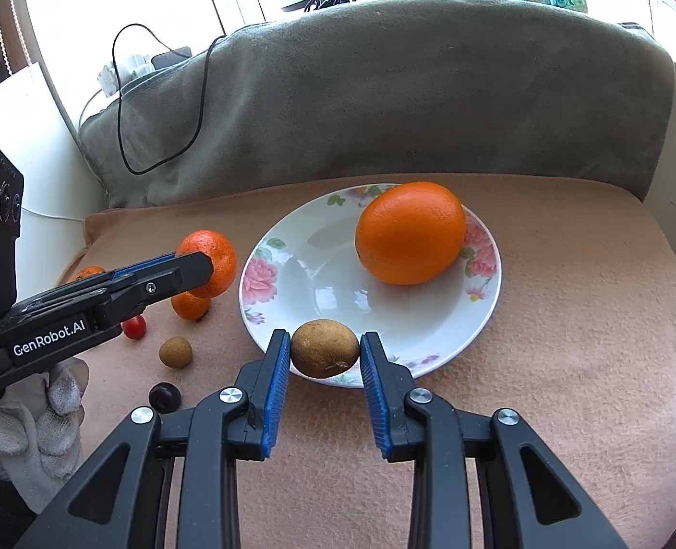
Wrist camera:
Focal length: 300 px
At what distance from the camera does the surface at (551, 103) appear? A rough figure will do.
around 18cm
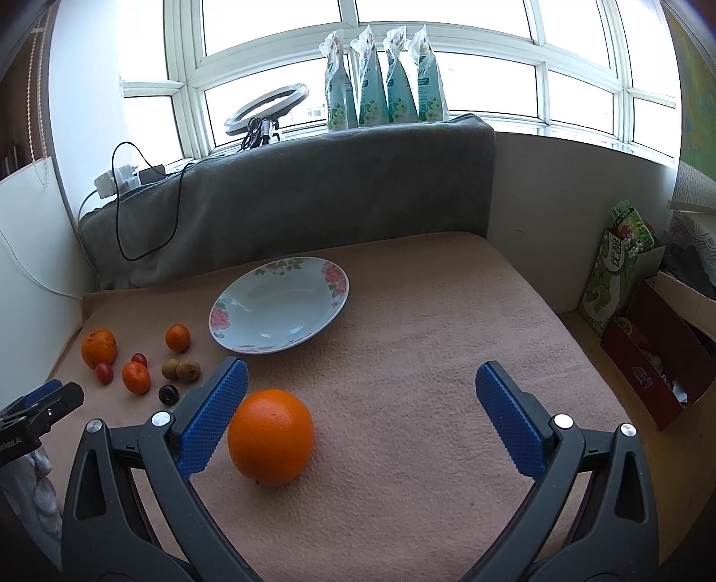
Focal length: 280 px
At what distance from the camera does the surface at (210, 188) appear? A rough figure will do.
around 35cm
